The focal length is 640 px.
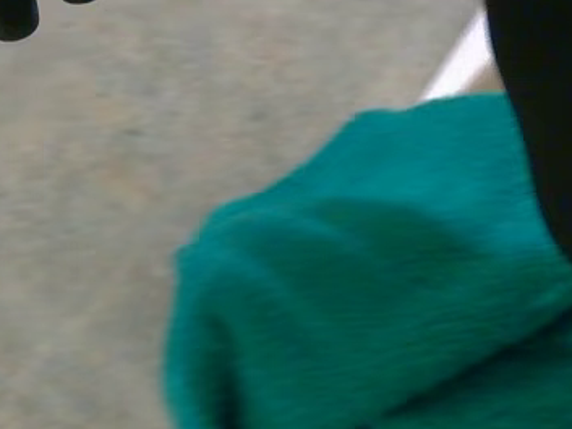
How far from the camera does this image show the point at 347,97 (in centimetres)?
51.6

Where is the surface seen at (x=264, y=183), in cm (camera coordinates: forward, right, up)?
(48.8, -1.7, 2.3)

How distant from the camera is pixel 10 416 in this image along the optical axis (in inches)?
15.97

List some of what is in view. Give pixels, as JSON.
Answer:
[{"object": "teal cloth", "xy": [444, 381]}]

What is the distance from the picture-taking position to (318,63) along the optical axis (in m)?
0.505

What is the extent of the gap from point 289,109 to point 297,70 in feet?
0.102

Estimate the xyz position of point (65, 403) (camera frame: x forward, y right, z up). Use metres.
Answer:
(0.422, -0.152, -0.131)

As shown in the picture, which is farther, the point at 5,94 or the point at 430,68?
the point at 430,68

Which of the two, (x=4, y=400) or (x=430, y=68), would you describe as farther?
(x=430, y=68)

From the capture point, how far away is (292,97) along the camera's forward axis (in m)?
0.496

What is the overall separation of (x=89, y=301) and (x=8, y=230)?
0.243ft

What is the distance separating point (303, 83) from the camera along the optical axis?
1.639 ft

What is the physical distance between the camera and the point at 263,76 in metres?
0.486

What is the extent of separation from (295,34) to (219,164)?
4.66 inches

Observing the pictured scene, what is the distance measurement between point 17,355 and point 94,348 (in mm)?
53

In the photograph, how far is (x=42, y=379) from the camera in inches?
16.36

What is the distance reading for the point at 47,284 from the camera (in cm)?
41.8
